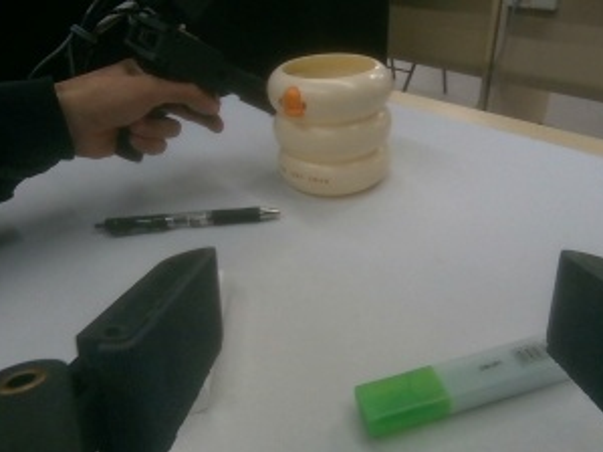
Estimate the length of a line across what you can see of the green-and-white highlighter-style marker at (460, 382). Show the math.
Real size: about 2.3 cm
Opposite edges: (454, 360), (467, 408)
Size in pixels = sqrt((467 - 454)^2 + (408 - 360)^2) = 50 px
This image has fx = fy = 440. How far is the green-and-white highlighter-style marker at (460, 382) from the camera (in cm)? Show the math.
Depth = focal length * real size / size in pixels = 440 * 2.3 / 50 = 20.2 cm
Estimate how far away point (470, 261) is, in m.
0.304
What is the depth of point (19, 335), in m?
0.263
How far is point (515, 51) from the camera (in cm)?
144.5
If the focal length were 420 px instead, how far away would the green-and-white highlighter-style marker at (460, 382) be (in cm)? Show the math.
Depth = focal length * real size / size in pixels = 420 * 2.3 / 50 = 19.3 cm
